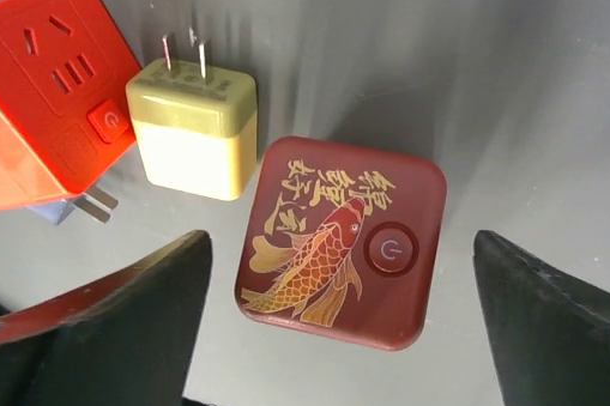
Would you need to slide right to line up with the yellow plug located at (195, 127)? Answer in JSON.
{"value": false}

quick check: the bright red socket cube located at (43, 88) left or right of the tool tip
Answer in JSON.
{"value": "left"}

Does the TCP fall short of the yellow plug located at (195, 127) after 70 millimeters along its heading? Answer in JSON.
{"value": false}

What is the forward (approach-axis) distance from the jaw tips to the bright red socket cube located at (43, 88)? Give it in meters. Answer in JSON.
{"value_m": 0.033}

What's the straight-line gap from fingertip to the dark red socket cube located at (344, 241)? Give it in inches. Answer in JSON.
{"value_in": 0.5}

